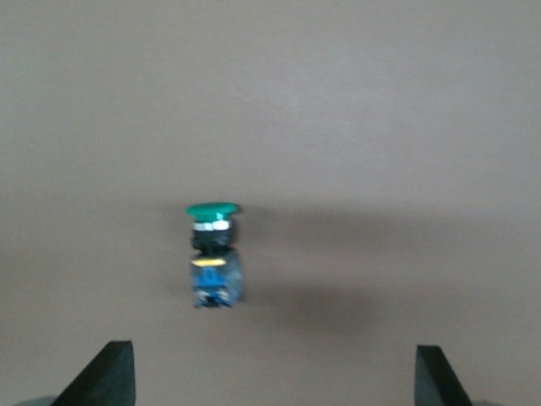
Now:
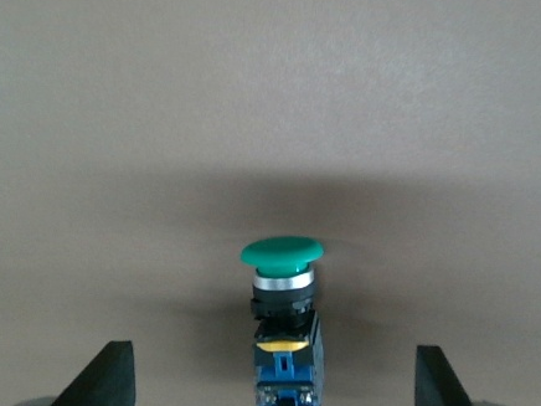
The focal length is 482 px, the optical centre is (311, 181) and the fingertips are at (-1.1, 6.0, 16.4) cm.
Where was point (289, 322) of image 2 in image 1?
[214, 250]
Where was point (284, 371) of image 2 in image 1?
[209, 280]
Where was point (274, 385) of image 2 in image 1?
[203, 288]
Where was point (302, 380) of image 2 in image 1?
[219, 285]
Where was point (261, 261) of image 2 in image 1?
[196, 212]
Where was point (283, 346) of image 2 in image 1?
[207, 262]
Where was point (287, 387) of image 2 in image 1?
[211, 290]
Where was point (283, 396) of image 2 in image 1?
[209, 296]
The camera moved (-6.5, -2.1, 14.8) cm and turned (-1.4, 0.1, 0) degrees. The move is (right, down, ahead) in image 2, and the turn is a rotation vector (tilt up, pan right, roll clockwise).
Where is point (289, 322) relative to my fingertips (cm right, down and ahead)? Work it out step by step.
In image 1: (214, 250)
Lens distortion: small
Corrected for the turn = (214, 250) rotated by (1.4, -0.1, 0) degrees = (213, 238)
Parallax in y = 238 - 322 = -84 px
Pixels from centre = 238 - 181 = 57 px
Depth = (focal length × move down - pixels from centre × move ahead) / parallax = (482 × (-2.1) - 57 × 14.8) / (-84) = (-1012.2 - 843.6) / (-84) = -1855.8 / (-84) = 22.1 cm
Right of the camera = (x - centre x) × depth / focal length = (289 - 311) × 22.1 / 482 = -1.0 cm
Down from the camera = (y - centre y) × depth / focal length = (322 - 181) × 22.1 / 482 = 6.5 cm
Offset = (right, down, depth) - fingertips = (-1.0, 6.5, 22.1) - (-1.1, 6.0, 16.4) = (0.1, 0.5, 5.7) cm
Would the fingertips close on that exact spot? no
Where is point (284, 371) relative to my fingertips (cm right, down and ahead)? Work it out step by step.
In image 1: (209, 280)
Lens distortion: small
Corrected for the turn = (209, 280) rotated by (1.4, -0.1, 0) degrees = (209, 268)
Parallax in y = 268 - 371 = -103 px
Pixels from centre = 268 - 181 = 87 px
Depth = (focal length × move down - pixels from centre × move ahead) / parallax = (482 × (-2.1) - 87 × 14.8) / (-103) = (-1012.2 - 1287.6) / (-103) = -2299.8 / (-103) = 22.3 cm
Right of the camera = (x - centre x) × depth / focal length = (284 - 311) × 22.3 / 482 = -1.2 cm
Down from the camera = (y - centre y) × depth / focal length = (371 - 181) × 22.3 / 482 = 8.8 cm
Offset = (right, down, depth) - fingertips = (-1.2, 8.8, 22.3) - (-1.1, 6.0, 16.4) = (-0.1, 2.8, 5.9) cm
Would the fingertips close on that exact spot? no
